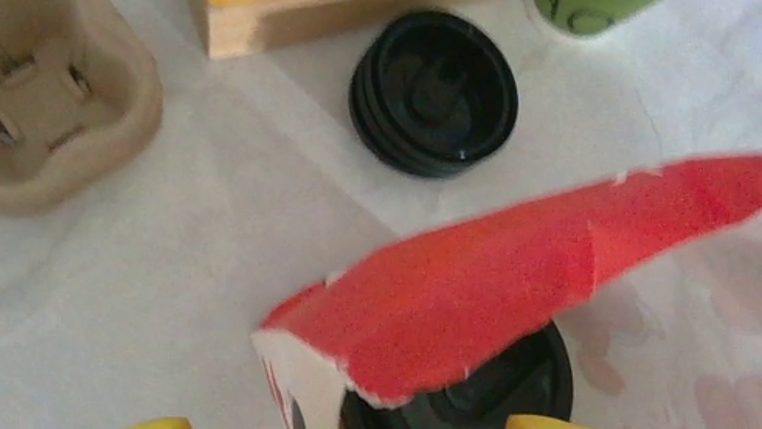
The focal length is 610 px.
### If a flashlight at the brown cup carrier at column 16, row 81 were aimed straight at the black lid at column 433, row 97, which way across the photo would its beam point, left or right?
Right

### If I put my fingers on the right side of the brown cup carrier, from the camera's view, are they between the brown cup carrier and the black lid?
Yes

